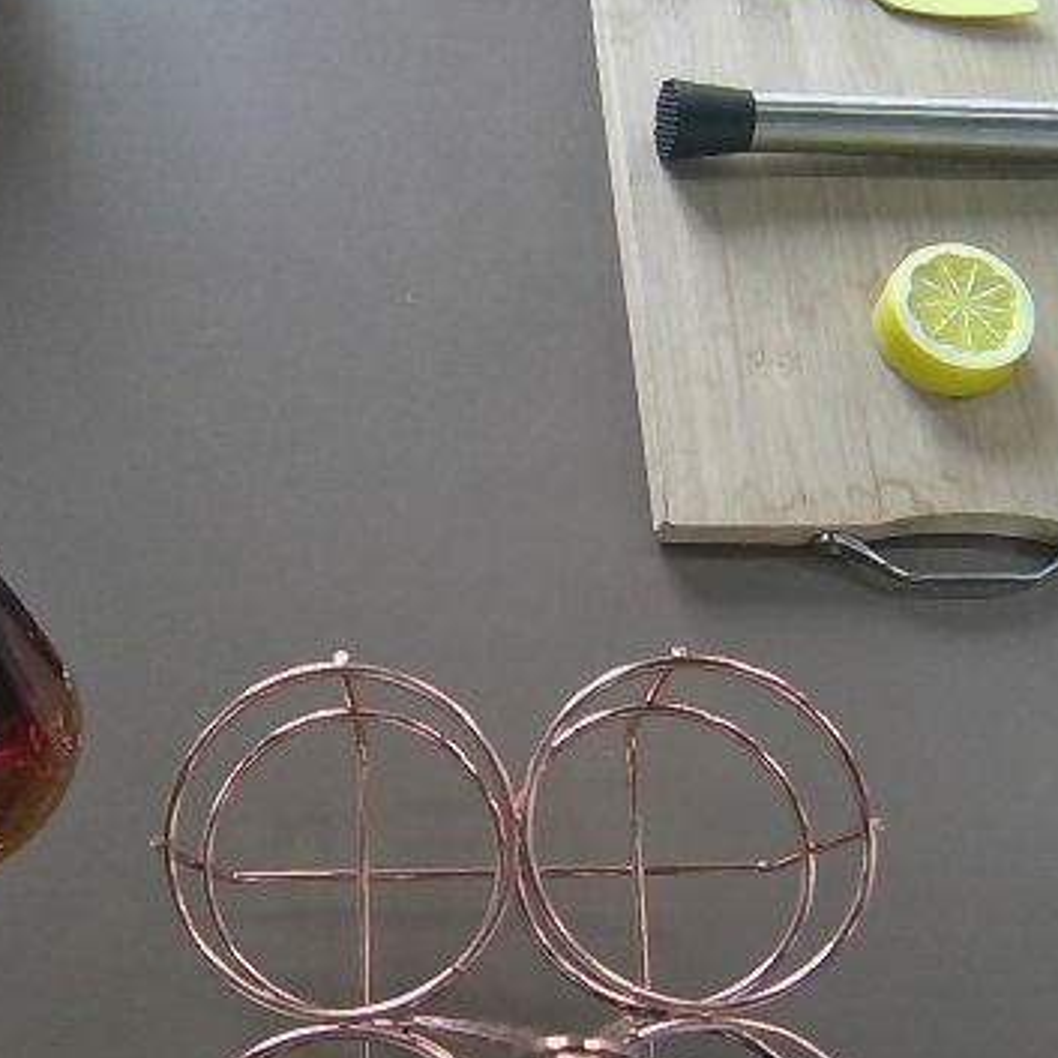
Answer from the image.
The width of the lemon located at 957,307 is 0.06 m.
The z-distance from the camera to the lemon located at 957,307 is 0.55 m.
